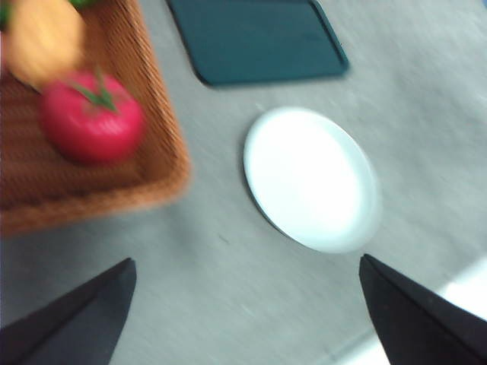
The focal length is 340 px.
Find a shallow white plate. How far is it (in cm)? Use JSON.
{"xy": [312, 179], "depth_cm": 44.6}
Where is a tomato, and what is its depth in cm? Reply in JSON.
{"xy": [92, 119], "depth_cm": 28.0}
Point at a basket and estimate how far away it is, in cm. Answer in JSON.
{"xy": [48, 190], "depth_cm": 31.4}
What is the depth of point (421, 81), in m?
0.639
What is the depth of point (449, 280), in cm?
47.6
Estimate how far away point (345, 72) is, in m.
0.556
